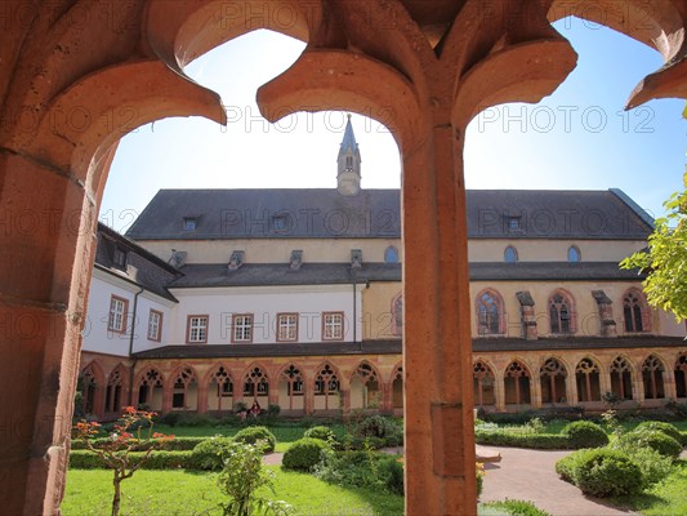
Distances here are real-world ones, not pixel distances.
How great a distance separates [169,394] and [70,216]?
22089 millimetres

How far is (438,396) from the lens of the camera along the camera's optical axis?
1518 millimetres

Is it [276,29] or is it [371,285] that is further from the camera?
[371,285]

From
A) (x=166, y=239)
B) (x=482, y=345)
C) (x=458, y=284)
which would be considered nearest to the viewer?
(x=458, y=284)

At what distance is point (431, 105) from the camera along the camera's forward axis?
1.74 m

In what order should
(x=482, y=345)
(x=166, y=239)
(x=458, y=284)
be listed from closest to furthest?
(x=458, y=284) < (x=482, y=345) < (x=166, y=239)

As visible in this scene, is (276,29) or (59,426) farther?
(276,29)

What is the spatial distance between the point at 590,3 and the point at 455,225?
1133mm

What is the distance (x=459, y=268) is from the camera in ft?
5.25

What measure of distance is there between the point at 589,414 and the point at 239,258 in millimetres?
18922

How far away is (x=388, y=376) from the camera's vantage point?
71.8ft

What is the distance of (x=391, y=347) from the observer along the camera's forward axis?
22.6 metres

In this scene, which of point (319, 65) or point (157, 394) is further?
point (157, 394)

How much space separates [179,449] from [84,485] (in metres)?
4.79

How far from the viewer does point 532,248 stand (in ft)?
95.5

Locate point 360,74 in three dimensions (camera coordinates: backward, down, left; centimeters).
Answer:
(-186, -67, -6)

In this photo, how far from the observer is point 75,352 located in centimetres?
177

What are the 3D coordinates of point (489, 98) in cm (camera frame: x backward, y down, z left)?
(-195, -61, -56)

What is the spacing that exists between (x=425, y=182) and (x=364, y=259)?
89.2ft

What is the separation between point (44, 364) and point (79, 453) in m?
11.6

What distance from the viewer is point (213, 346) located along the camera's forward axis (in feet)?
79.8

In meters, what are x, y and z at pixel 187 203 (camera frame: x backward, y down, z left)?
(-31.55, -3.39, 9.65)

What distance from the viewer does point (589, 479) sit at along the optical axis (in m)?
8.95
